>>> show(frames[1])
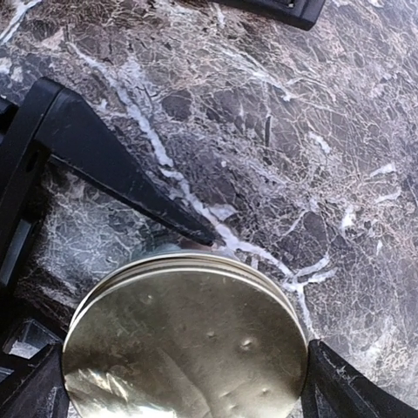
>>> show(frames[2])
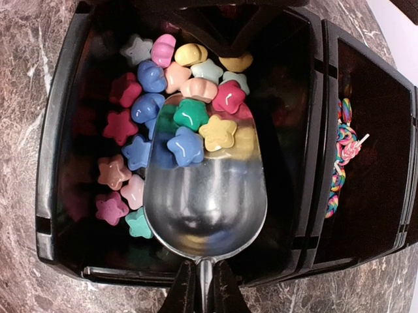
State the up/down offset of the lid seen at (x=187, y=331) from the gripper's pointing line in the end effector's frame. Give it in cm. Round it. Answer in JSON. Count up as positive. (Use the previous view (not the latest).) {"up_cm": 2}
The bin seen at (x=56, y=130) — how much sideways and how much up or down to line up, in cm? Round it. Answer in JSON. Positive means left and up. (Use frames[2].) {"left_cm": 5, "up_cm": 7}
